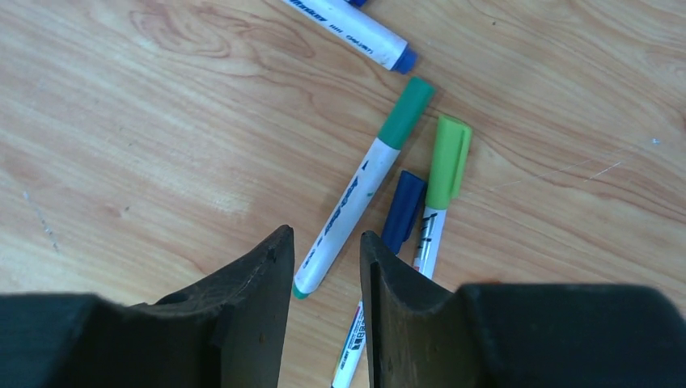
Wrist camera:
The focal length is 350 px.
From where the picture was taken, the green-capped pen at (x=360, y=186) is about 159 mm away.
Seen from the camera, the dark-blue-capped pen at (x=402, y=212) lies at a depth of 163 mm.
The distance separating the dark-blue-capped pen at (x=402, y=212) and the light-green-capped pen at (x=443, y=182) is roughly 23 mm.
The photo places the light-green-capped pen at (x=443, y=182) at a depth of 155 mm.
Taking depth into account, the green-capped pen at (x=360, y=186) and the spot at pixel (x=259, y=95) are 62 mm apart.
